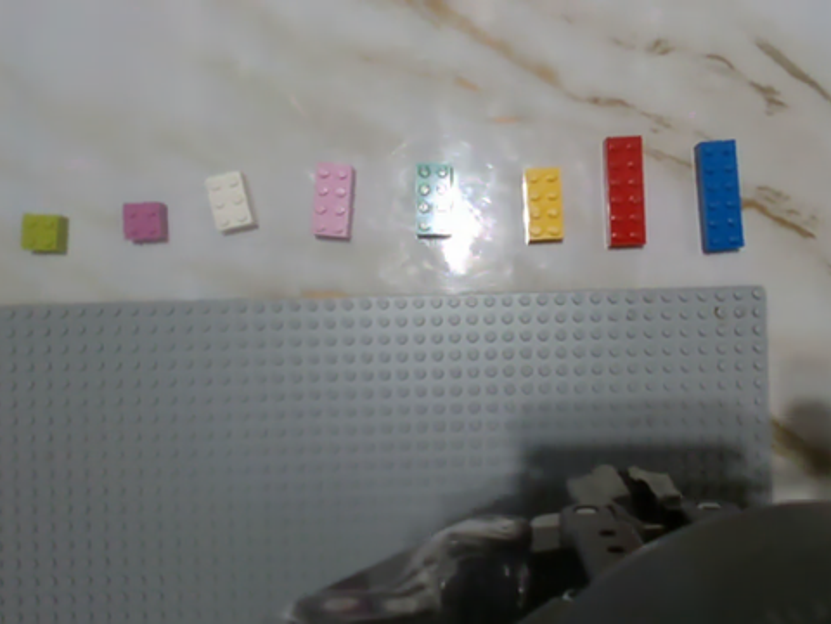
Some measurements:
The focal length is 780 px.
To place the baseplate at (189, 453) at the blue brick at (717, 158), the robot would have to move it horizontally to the right in the image.
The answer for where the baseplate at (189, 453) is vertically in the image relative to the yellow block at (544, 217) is down.
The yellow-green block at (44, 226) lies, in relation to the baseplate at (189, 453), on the left side of it in the image.
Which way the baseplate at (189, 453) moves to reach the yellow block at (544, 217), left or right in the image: right.
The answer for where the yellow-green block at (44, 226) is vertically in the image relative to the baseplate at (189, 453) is up.
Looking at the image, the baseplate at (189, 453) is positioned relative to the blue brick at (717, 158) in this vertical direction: down.
